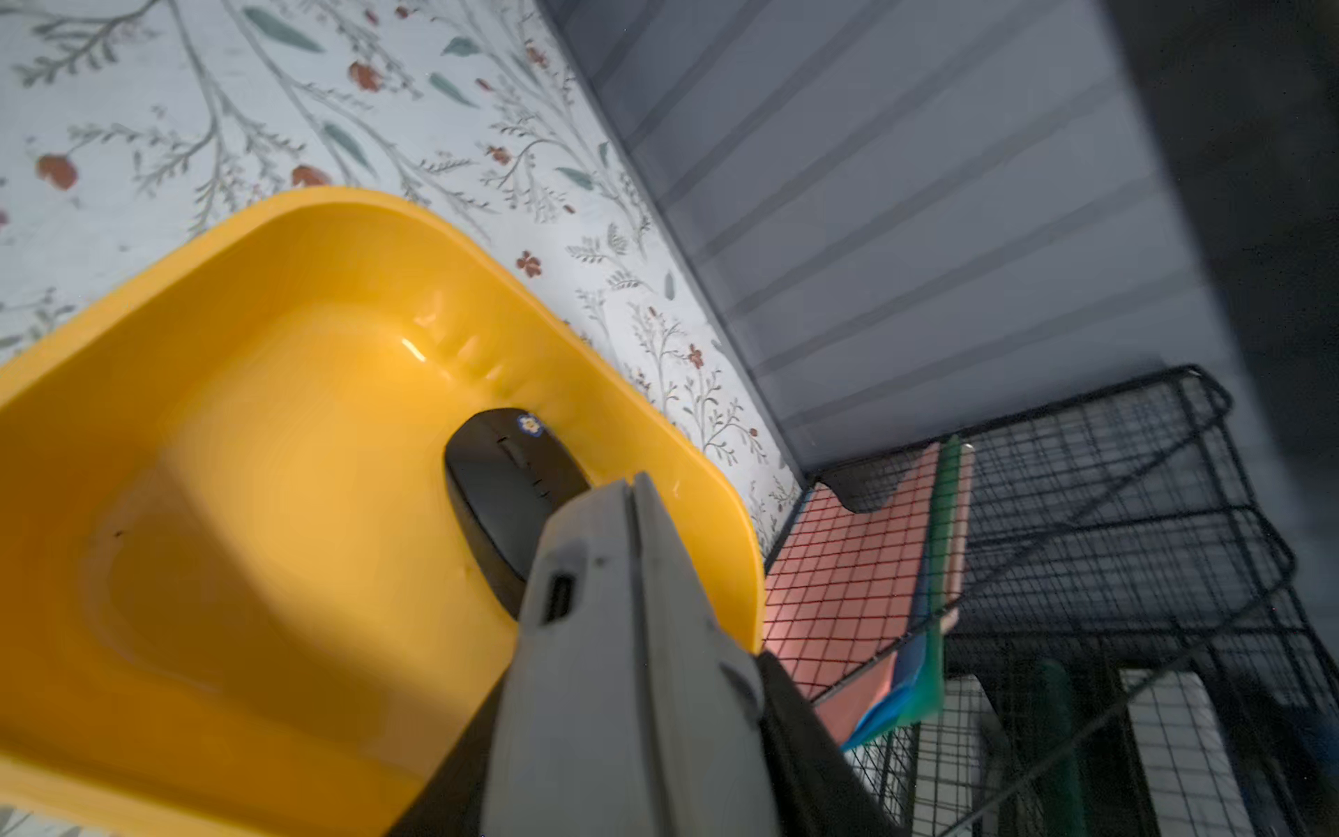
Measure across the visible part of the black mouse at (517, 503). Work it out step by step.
True span ≈ 5.2 cm
Edges: (464, 532), (580, 470)
Span in pixels = √((580 − 464)² + (532 − 470)²) = 132 px
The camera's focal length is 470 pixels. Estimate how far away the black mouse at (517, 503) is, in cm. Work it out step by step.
Distance from the camera = focal length × true span / span in pixels = 470 × 5.2 / 132 = 18.5 cm
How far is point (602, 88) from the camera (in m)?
0.41
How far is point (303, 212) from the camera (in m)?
0.14
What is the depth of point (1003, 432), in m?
0.34
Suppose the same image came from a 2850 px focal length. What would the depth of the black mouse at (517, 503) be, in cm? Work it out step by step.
Distance from the camera = focal length × true span / span in pixels = 2850 × 5.2 / 132 = 112.3 cm
